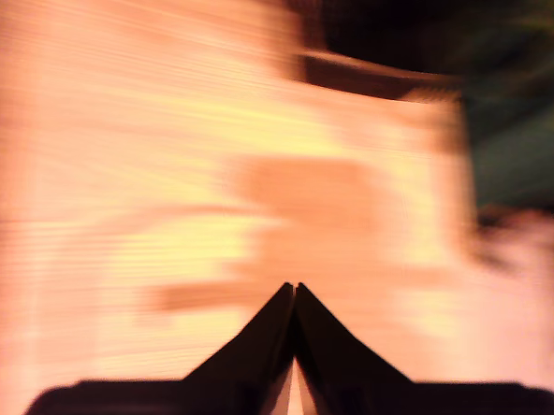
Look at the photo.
Point column 411, row 234 lies at roughly 32.1cm from the camera.
From point column 18, row 186 to point column 411, row 234 it is 26.1cm.
The distance from the camera to point column 231, row 224 comes out to 27.9cm.
Out of point column 386, row 119 and point column 18, row 186, the one further from the camera is point column 386, row 119.
